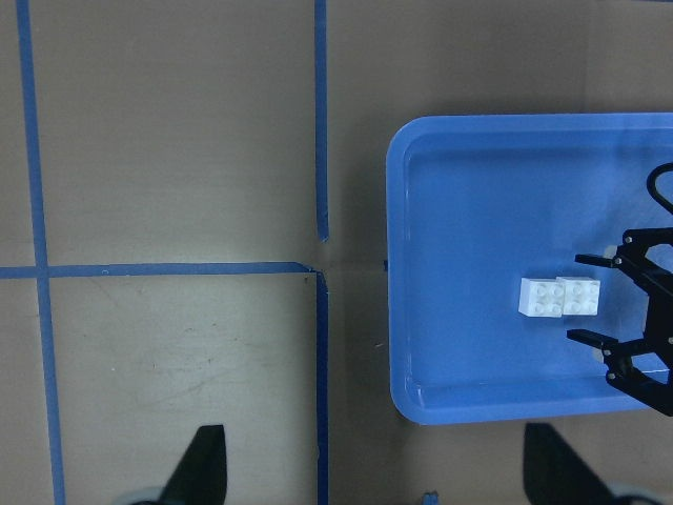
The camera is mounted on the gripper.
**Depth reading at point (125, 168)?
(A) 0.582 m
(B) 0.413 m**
(B) 0.413 m

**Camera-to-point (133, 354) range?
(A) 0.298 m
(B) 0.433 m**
(B) 0.433 m

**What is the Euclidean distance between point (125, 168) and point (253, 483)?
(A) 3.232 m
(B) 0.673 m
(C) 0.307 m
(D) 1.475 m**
(C) 0.307 m

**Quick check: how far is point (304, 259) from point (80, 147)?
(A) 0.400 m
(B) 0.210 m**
(B) 0.210 m

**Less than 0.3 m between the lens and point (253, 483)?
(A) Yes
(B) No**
(B) No

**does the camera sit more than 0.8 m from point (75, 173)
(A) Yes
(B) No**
(B) No

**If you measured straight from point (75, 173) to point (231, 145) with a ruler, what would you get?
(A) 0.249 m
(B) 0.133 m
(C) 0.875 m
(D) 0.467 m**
(B) 0.133 m

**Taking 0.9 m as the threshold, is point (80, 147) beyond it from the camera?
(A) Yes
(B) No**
(B) No

